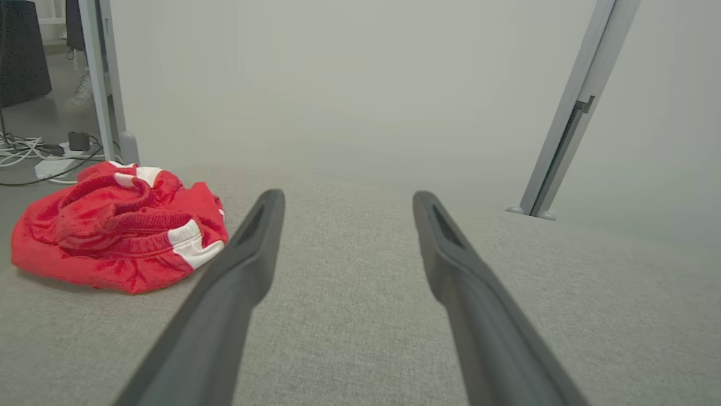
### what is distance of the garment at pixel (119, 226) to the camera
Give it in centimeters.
26.6 cm

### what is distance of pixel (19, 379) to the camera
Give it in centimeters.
20.6 cm

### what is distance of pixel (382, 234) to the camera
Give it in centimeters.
37.9 cm

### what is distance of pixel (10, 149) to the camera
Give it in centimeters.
116.5 cm

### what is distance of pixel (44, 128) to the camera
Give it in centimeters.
137.8 cm

